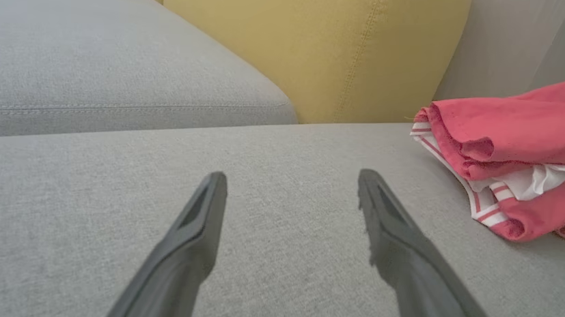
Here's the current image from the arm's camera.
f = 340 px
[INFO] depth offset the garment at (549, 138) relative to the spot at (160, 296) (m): 0.20
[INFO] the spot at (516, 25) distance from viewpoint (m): 0.64
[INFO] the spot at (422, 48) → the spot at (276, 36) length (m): 0.30
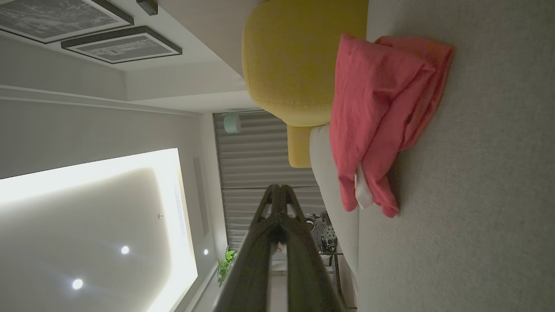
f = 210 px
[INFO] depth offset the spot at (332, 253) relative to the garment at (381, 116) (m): 2.89
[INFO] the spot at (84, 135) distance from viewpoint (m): 1.85
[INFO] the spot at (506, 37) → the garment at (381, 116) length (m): 0.10
